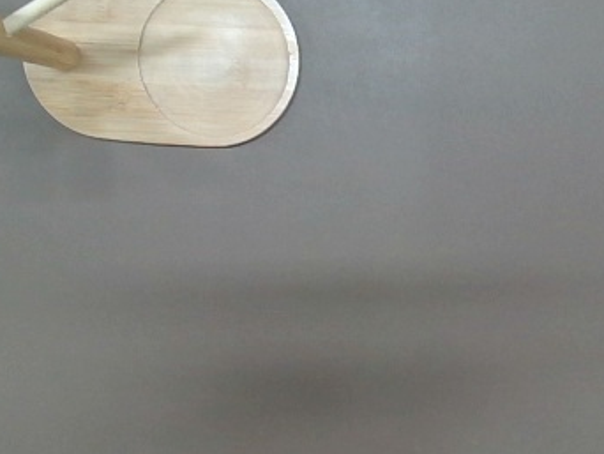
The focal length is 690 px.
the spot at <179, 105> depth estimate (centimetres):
57.5
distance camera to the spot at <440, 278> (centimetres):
58.2
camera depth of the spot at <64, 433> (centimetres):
62.8
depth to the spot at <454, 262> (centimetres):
57.9
